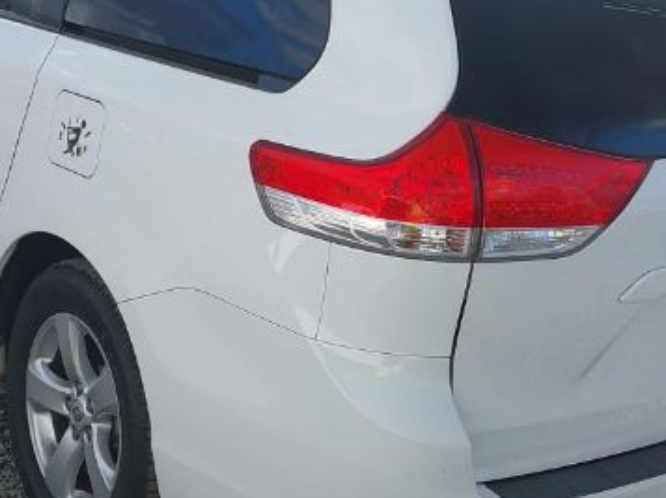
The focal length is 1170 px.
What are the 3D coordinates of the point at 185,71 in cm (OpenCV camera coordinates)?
(-32, -39, 254)

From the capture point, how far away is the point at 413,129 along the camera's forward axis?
2.12 m

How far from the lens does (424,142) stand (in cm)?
212

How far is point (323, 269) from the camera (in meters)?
2.17

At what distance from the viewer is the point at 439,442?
216 cm

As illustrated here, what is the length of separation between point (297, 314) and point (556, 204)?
1.71 feet

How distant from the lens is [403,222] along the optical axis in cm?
212

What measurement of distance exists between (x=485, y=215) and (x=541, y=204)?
0.11 m

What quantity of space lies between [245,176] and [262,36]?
33cm

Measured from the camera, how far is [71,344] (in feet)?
9.38

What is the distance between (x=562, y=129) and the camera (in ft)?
7.22

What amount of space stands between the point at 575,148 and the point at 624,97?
19cm

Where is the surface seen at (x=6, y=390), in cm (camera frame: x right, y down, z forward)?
(-89, 39, 317)

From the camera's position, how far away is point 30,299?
296cm

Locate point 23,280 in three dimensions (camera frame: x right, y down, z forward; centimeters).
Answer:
(-83, 8, 310)

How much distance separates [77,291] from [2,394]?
0.70 m

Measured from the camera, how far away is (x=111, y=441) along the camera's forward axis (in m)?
2.84

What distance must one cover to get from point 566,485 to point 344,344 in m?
0.56
